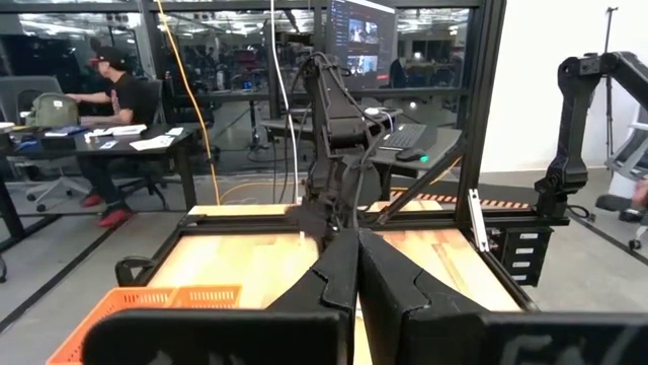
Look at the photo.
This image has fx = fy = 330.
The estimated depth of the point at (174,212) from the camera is 2864 millimetres.
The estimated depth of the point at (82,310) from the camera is 1790 millimetres.
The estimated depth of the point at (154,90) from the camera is 2344 millimetres.
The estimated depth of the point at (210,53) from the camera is 3232 millimetres.
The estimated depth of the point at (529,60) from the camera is 2903 millimetres.
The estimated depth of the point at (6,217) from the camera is 2486 millimetres.
